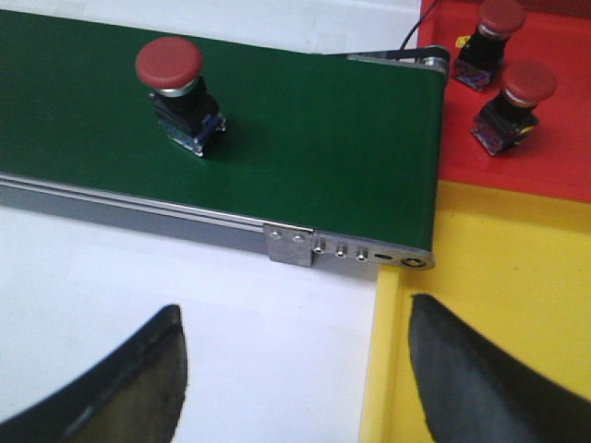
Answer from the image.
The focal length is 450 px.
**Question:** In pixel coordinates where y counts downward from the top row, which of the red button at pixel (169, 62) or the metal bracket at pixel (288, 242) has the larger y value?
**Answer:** the metal bracket

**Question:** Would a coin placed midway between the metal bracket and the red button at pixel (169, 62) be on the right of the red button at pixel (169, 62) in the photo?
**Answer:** yes

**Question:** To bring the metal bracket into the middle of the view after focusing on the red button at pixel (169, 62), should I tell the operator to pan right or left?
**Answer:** right

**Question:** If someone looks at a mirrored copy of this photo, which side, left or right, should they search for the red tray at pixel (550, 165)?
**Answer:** left

